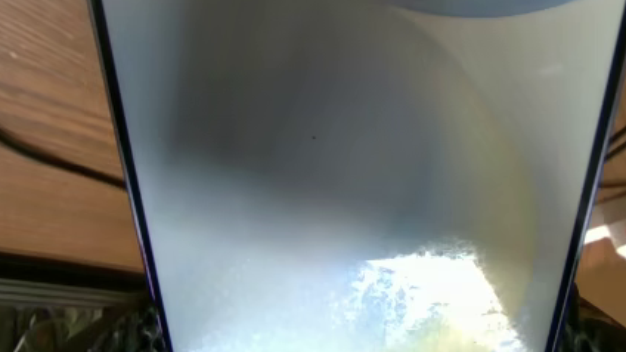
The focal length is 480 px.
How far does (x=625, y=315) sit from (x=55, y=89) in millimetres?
886

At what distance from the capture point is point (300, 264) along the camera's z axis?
0.274 ft

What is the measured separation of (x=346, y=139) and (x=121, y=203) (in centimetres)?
28.6

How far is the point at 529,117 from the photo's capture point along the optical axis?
6.7 cm

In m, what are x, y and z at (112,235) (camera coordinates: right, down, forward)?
(-0.145, 0.043, 0.374)

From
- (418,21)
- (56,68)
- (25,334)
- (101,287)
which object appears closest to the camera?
(418,21)

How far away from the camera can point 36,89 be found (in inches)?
8.59

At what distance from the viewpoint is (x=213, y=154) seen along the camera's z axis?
0.250ft

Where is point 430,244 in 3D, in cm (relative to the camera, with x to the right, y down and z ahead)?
(2.0, 1.1, 7.9)

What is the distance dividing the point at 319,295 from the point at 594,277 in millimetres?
891

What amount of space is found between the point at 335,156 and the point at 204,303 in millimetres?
37

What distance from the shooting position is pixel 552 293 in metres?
0.081

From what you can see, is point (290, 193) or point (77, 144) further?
point (77, 144)

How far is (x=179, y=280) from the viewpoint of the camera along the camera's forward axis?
0.087 m

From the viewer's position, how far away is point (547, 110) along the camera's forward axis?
6.6cm

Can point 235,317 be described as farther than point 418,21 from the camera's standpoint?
Yes

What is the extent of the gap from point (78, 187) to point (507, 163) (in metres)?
0.286

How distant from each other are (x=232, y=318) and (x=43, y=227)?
303 millimetres

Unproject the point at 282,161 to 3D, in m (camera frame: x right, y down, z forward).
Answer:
(-0.004, -0.002, 0.076)

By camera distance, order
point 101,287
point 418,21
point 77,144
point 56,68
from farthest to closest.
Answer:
1. point 101,287
2. point 77,144
3. point 56,68
4. point 418,21

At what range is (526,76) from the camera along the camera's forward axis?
64 millimetres

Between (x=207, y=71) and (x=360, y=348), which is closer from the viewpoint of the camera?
(x=207, y=71)

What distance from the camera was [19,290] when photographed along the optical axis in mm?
396
